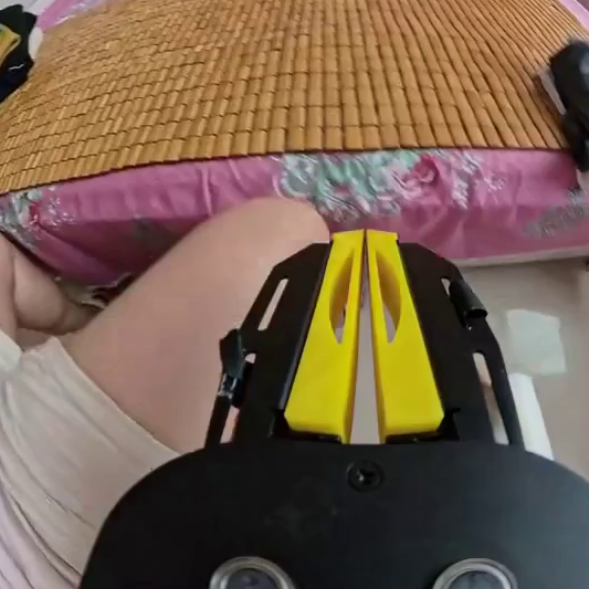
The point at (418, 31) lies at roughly three hundred ninety millimetres from the camera.
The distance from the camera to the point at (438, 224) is three hundred seventy-three millimetres.
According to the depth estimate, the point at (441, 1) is four hundred eighteen millimetres from the camera.
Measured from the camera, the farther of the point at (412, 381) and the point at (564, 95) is the point at (564, 95).
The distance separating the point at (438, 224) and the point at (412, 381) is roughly three hundred sixty-six millimetres.
